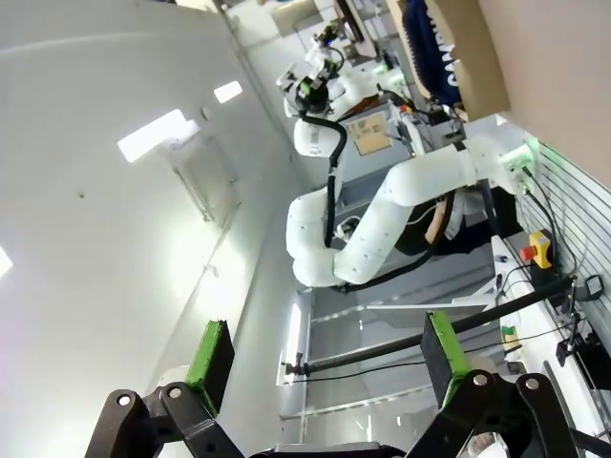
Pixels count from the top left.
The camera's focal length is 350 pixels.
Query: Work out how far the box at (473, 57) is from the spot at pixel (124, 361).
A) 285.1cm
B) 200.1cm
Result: B
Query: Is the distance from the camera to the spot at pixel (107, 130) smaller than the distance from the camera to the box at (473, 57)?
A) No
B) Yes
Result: A
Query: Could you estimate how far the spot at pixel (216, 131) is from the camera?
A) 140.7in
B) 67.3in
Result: A
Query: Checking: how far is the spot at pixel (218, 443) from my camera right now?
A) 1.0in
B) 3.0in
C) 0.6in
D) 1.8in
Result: B
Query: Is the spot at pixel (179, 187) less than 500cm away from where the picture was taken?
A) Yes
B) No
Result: A
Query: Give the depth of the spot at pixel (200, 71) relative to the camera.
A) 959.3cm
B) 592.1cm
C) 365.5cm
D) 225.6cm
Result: C
